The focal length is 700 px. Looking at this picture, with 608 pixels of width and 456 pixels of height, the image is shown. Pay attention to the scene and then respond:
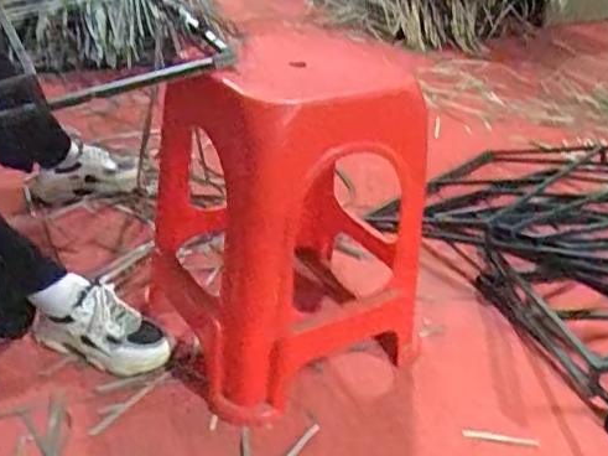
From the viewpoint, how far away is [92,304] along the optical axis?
1119 millimetres

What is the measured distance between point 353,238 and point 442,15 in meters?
1.628

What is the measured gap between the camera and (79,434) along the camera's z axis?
3.399 feet

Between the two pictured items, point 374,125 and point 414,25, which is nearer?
point 374,125

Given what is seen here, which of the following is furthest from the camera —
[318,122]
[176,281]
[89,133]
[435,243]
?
[89,133]

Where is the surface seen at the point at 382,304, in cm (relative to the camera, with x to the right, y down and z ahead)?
(12.5, 12.2, 112.1)

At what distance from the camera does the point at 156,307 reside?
1.331 meters

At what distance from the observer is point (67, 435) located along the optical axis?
1.034 m

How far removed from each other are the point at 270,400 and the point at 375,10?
6.914 feet

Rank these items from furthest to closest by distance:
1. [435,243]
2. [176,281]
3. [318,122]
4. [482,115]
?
[482,115] → [435,243] → [176,281] → [318,122]

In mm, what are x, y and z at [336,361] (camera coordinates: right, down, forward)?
(54, 222, 1168)

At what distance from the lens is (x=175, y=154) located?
3.646 ft

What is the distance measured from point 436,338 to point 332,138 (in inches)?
17.53

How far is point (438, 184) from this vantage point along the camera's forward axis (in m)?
1.686

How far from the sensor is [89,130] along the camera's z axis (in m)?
1.830

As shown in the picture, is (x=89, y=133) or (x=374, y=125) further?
(x=89, y=133)

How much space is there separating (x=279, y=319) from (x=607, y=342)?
59.9 centimetres

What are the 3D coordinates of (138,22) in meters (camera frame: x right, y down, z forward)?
(-0.445, -0.550, 1.871)

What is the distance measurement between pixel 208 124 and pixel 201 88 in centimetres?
5.5

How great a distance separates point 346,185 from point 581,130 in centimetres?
115.6

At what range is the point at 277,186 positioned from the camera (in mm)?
1052

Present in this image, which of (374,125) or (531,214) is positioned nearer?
(374,125)

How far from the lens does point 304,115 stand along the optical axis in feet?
3.131
